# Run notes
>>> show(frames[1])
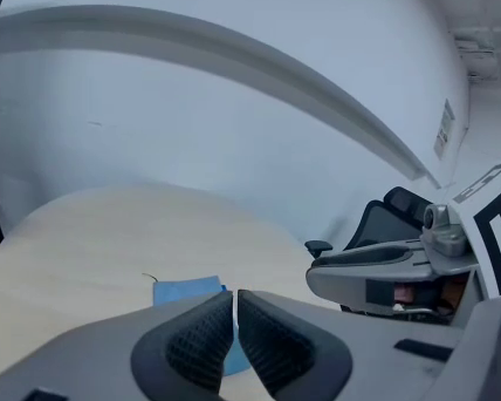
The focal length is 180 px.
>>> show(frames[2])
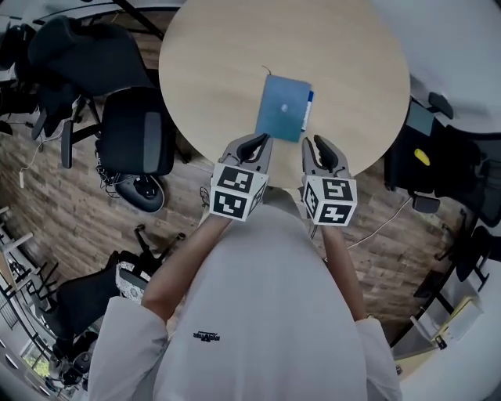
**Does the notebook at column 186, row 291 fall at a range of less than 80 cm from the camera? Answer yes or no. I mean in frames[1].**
yes

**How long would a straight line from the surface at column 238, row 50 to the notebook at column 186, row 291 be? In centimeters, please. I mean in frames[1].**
99 cm

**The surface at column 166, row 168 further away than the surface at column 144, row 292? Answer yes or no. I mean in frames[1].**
yes

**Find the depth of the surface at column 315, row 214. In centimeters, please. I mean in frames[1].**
130 cm

